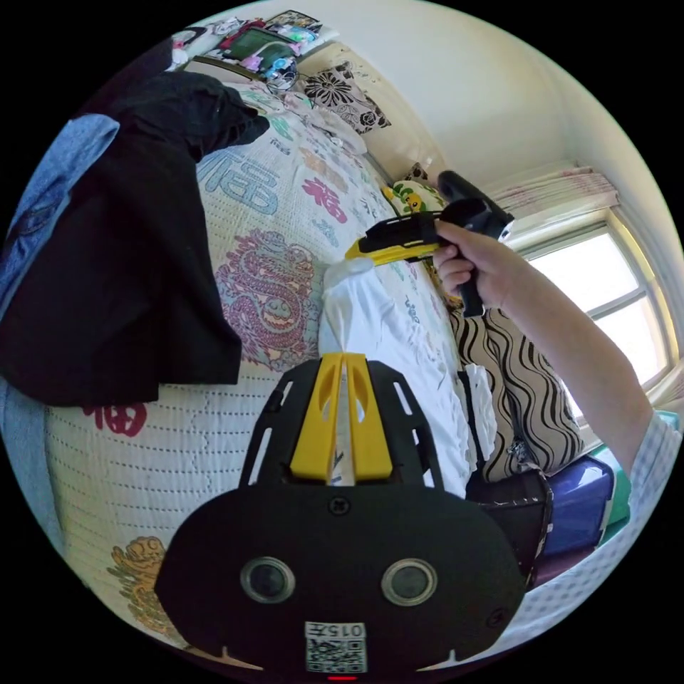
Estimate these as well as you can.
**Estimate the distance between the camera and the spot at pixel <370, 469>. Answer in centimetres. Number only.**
6.0

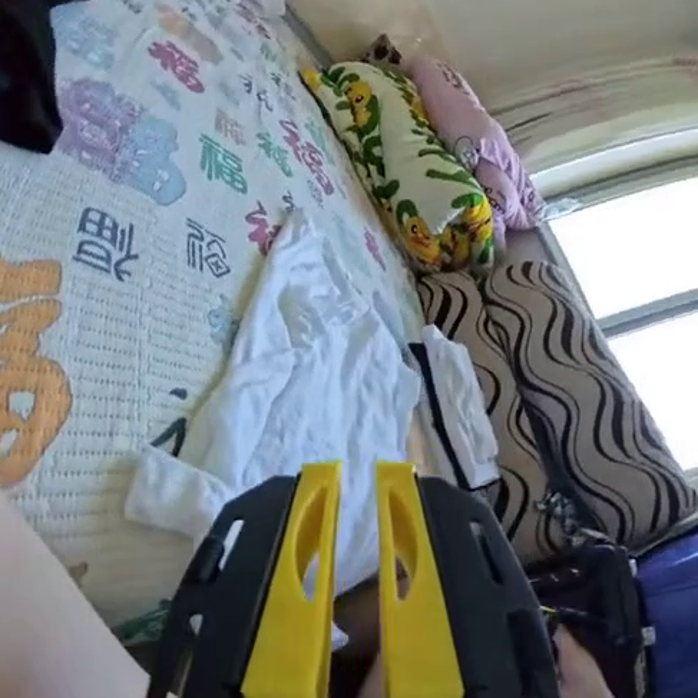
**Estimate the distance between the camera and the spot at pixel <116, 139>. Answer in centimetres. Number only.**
35.3

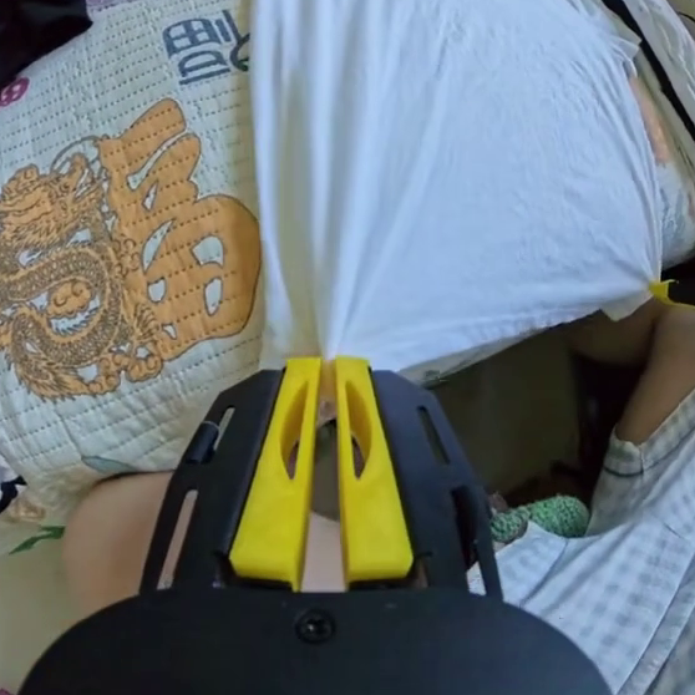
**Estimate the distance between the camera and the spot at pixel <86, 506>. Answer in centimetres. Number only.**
16.4

